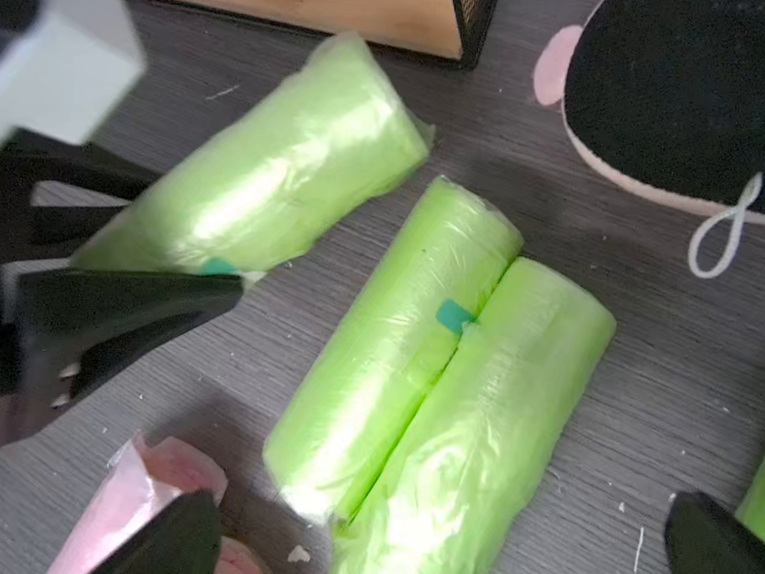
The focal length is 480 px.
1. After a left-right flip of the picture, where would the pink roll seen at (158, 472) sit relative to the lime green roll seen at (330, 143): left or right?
right
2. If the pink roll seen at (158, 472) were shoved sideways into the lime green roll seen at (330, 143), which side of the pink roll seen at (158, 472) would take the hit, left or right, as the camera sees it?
right
